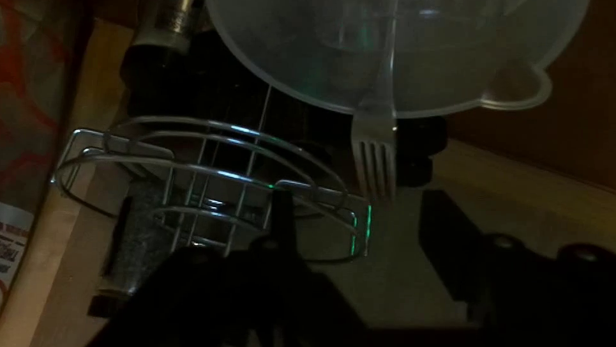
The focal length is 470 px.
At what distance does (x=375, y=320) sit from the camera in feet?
1.336

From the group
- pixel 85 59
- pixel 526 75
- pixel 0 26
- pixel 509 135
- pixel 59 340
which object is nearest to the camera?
pixel 526 75

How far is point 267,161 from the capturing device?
258 millimetres

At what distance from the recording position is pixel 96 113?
372 millimetres

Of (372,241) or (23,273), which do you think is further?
(372,241)

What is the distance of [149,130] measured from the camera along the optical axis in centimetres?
24.8

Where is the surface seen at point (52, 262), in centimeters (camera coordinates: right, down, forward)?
(-19.1, 6.7, 33.8)

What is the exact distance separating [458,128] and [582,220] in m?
0.172

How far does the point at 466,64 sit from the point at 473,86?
10 millimetres

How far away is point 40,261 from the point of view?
13.25 inches

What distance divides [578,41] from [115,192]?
1.162 feet

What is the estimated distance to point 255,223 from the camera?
0.856ft

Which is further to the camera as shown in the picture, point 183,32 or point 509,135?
point 509,135

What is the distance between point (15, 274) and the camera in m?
0.323

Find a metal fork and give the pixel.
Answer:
(384,71)

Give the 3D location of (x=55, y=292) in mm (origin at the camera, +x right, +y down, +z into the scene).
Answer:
(-186, 87, 335)

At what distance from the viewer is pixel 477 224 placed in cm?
46.4

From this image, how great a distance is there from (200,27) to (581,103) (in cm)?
32.0
